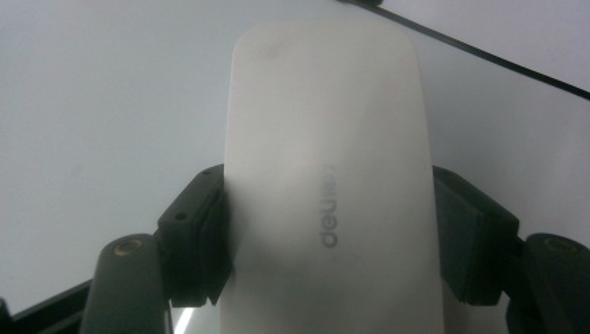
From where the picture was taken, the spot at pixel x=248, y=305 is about 83mm away.
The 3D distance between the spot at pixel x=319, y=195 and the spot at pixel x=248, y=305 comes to 36mm.
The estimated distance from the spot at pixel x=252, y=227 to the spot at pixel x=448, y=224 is 53mm.
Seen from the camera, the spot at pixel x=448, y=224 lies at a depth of 80mm.
